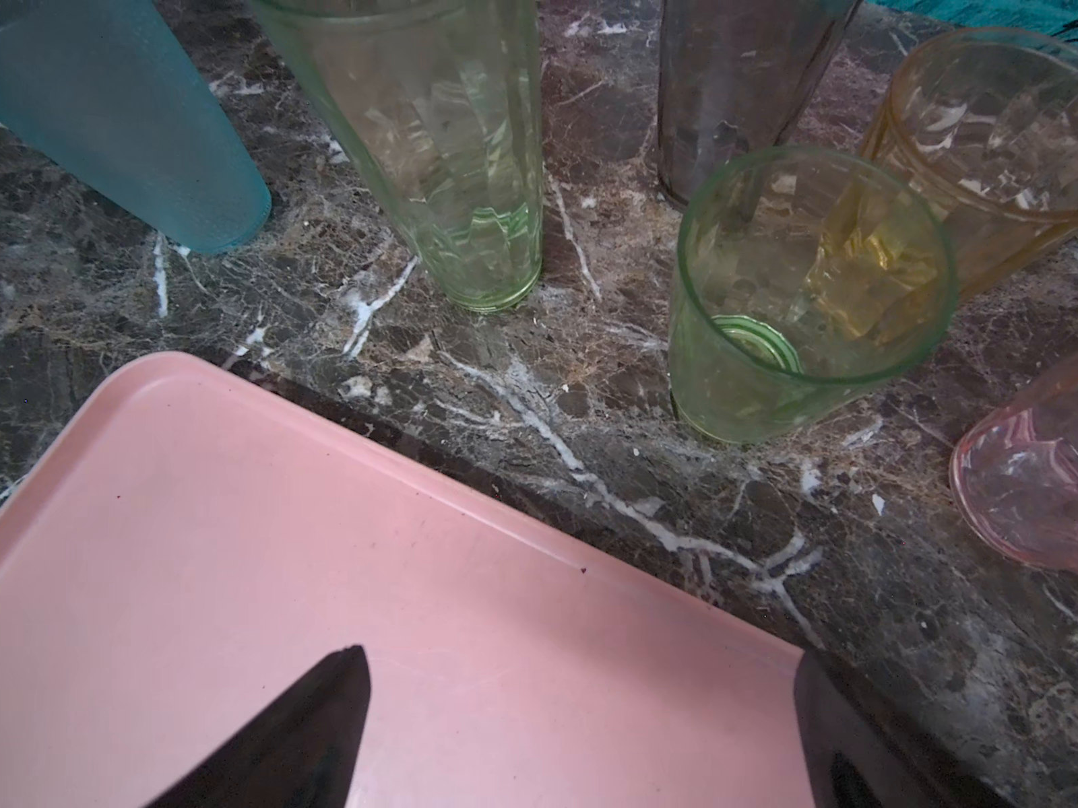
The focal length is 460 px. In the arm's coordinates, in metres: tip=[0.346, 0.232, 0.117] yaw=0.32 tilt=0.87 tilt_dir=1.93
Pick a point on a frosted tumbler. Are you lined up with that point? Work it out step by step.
Frosted tumbler: at (82, 71)
Where the gripper would land if lowered straight down: (585, 650)
Error right in the picture: about -0.188 m
Error up in the picture: about 0.193 m
Picture right, in the arm's axes = (cos(yaw), sin(yaw)) = (cos(0.32), sin(0.32)) = (0.949, 0.315)
Picture up, in the arm's axes = (-sin(yaw), cos(yaw)) = (-0.315, 0.949)
Move = error right * picture right + error up * picture up = -0.188 * (0.949, 0.315) + 0.193 * (-0.315, 0.949) = (-0.239, 0.124) m
New position = tip + move = (0.346, 0.232) + (-0.239, 0.124) = (0.107, 0.356) m
Length of the move = sqrt((-0.239)^2 + 0.124^2) = 0.269 m
Lined up (within 0.02 m)? 0.269 >= 0.02, so no
